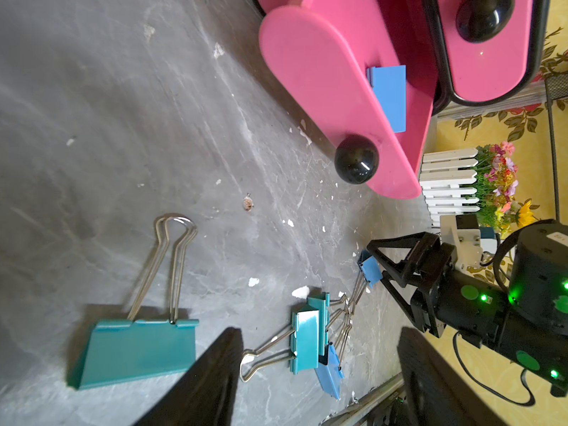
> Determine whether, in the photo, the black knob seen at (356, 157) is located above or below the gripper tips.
Above.
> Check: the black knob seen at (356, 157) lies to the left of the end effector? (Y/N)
N.
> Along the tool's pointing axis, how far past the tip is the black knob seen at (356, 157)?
3.3 in.
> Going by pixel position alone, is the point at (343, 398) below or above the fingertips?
Below.
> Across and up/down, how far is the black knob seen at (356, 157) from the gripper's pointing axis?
1.0 in to the right, then 1.8 in up.
